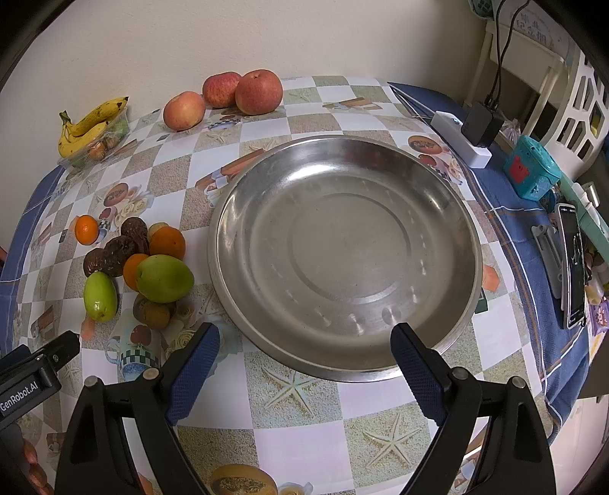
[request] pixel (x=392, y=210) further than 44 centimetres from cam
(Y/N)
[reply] N
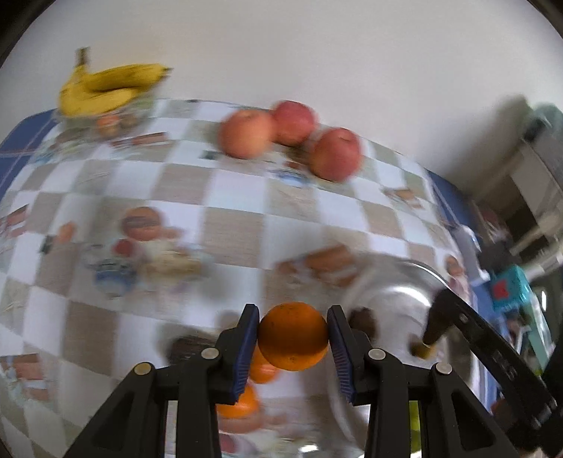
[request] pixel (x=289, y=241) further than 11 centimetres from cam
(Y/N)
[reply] Y
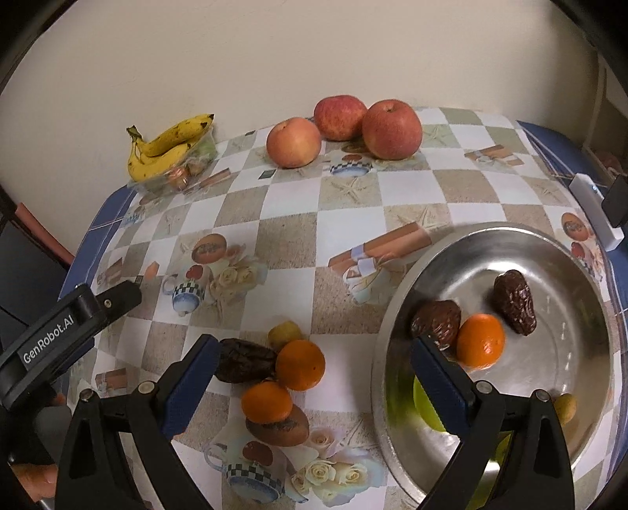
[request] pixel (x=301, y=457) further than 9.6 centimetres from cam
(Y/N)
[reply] Y
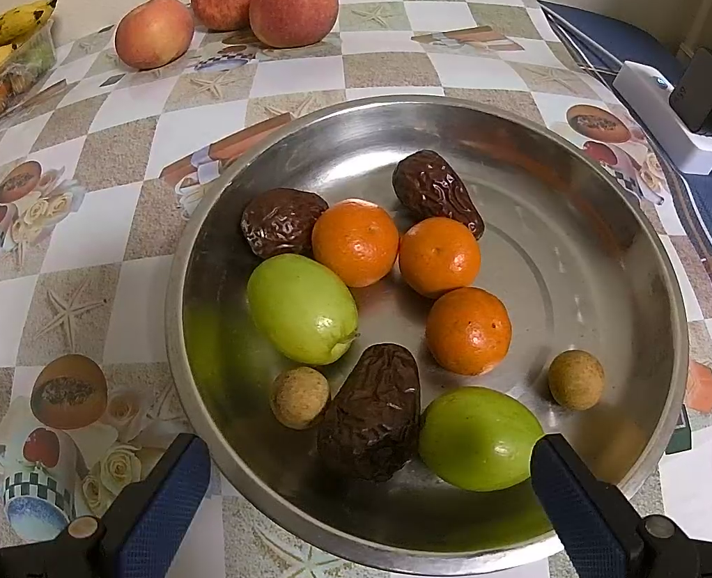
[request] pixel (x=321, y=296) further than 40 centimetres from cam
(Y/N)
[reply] N
